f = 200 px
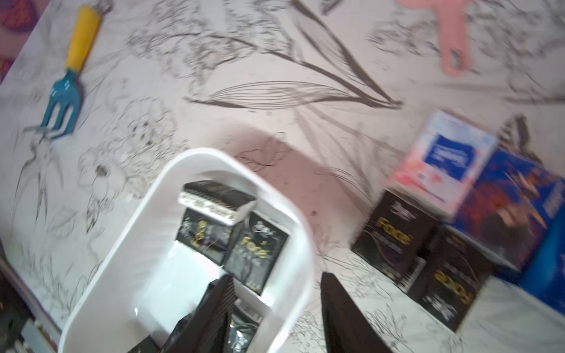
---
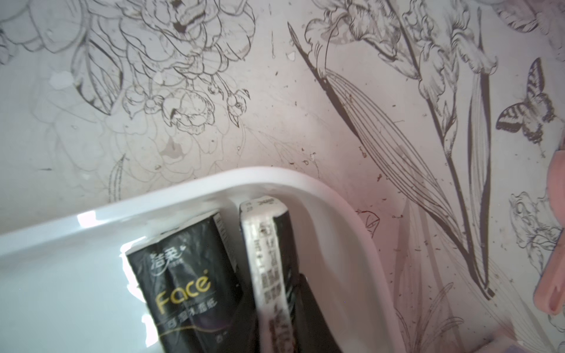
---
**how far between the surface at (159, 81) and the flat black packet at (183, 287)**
115 mm

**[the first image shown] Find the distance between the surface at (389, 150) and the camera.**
208 mm

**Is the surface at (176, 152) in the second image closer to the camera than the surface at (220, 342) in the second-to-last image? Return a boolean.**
false

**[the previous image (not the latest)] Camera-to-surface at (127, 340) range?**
220 mm

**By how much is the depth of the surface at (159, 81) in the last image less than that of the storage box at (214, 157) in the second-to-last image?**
63 mm

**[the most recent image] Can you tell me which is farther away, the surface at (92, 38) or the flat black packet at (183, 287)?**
the surface at (92, 38)

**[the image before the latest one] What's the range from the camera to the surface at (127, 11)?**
336 mm

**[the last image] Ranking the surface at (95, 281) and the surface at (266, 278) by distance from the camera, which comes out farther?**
the surface at (95, 281)

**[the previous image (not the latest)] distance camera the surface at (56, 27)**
373 mm

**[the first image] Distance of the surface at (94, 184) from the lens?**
288 mm

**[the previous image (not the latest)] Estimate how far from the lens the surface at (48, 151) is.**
321 mm

